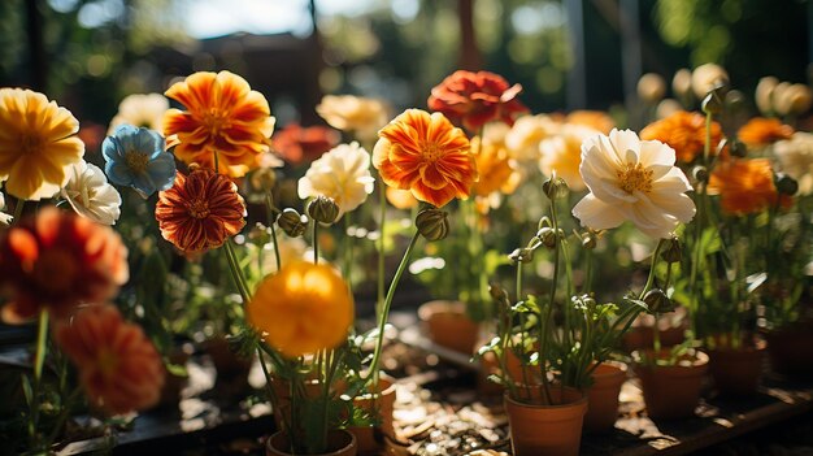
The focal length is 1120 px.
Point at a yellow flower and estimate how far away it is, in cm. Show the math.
Position in the image: (301, 308)
Opposite edges: (248, 317), (352, 300)
Apparent span = √((352 − 248)² + (317 − 300)²) = 105 px
True span ≈ 6.1 cm
Depth = focal length × true span ÷ apparent span = 1120 × 6.1 ÷ 105 = 65.1 cm
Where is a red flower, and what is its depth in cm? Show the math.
Position in the image: (112, 359)
Opposite edges: (75, 315), (151, 405)
Apparent span = √((151 − 75)² + (405 − 315)²) = 118 px
True span ≈ 6.4 cm
Depth = focal length × true span ÷ apparent span = 1120 × 6.4 ÷ 118 = 60.7 cm
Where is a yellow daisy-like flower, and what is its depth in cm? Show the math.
Position in the image: (218, 122)
Opposite edges: (166, 91), (266, 151)
Apparent span = √((266 − 166)² + (151 − 91)²) = 117 px
True span ≈ 7.8 cm
Depth = focal length × true span ÷ apparent span = 1120 × 7.8 ÷ 117 = 74.7 cm
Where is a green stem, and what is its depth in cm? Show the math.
Position in the image: (390, 303)
Opposite edges: (366, 378), (416, 229)
Apparent span = √((416 − 366)² + (378 − 229)²) = 157 px
True span ≈ 11.0 cm
Depth = focal length × true span ÷ apparent span = 1120 × 11.0 ÷ 157 = 78.5 cm
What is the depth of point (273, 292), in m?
0.65
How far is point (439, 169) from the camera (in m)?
0.75
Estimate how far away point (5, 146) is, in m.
0.67
